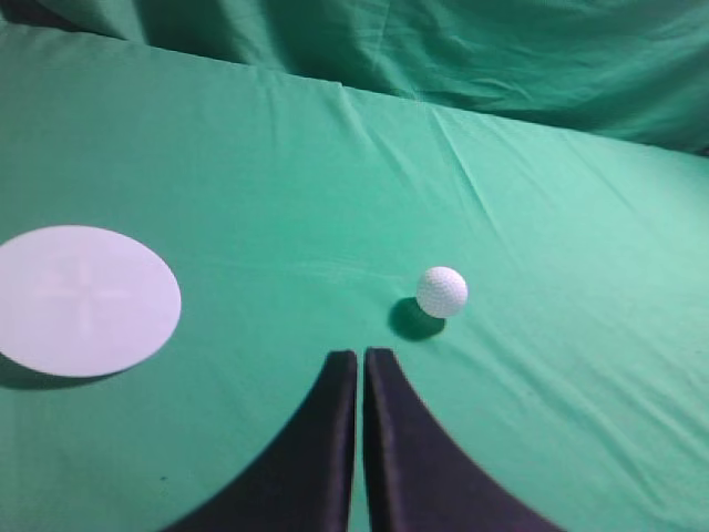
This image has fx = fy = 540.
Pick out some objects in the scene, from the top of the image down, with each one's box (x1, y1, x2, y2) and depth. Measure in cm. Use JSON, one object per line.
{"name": "white plate", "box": [0, 226, 182, 377], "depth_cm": 34.0}
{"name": "white ball", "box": [417, 267, 469, 318], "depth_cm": 40.6}

